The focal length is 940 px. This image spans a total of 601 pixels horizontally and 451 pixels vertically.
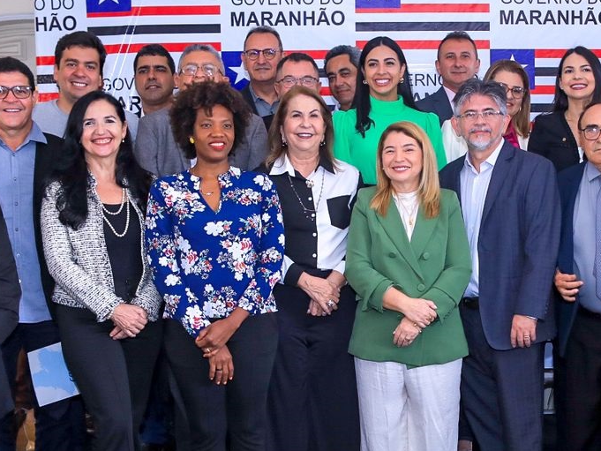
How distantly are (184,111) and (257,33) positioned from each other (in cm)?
149

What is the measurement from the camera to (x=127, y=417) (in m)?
3.19

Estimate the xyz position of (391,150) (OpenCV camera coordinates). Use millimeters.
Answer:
(313, -255, 3236)

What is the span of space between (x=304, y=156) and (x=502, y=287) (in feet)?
2.73

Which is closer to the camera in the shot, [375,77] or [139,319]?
[139,319]

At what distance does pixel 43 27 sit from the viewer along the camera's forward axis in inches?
227

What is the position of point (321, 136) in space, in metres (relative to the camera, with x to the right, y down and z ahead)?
(0.08, -0.31, 3.37)

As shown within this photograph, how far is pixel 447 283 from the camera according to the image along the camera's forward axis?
3166mm

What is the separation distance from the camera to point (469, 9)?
5549 millimetres

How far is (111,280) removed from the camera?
318cm

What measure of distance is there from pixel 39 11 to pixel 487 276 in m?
3.52

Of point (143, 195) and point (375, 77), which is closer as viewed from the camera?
point (143, 195)

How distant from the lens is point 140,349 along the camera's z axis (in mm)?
3255

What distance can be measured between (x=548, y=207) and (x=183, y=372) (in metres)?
1.37

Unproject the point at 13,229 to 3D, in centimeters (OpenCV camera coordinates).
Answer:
(-101, 2, 361)

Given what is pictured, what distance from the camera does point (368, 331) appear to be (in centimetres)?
324

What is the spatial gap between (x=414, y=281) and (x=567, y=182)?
74 cm

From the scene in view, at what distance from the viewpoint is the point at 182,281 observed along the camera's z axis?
10.3 ft

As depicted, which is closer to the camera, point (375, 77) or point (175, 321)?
point (175, 321)

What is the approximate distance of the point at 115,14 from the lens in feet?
18.9

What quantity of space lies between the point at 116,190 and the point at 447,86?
178cm
